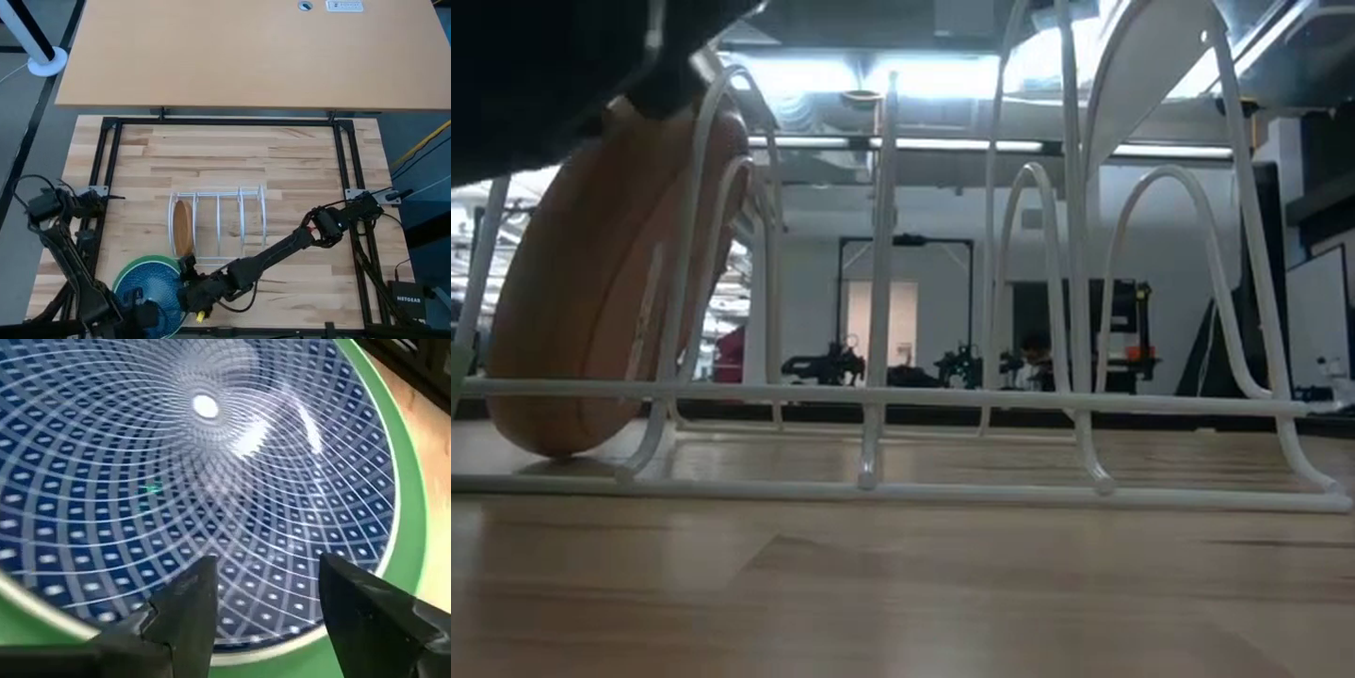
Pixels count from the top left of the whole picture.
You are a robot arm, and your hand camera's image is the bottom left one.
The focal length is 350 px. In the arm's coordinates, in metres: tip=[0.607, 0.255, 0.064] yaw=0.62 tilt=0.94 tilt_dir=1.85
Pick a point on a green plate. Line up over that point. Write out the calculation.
Green plate: at (409, 543)
Where the gripper would land: (197, 618)
Gap right in the image ≈ 0.104 m
Gap up in the image ≈ 0.042 m
Image right, in the arm's axes = (cos(yaw), sin(yaw)) = (cos(0.62), sin(0.62)) = (0.814, 0.581)
Image up, in the arm's axes = (-sin(yaw), cos(yaw)) = (-0.581, 0.814)
Move = gap right × image right + gap up × image up = 0.104 × (0.814, 0.581) + 0.042 × (-0.581, 0.814) = (0.060, 0.095) m
Target = tip + move = (0.607, 0.255) + (0.060, 0.095) = (0.667, 0.350) m
Distance to move = √(0.060² + 0.095²) = 0.112 m
Lined up already (within 0.02 m)? 0.112 ≥ 0.02, so no
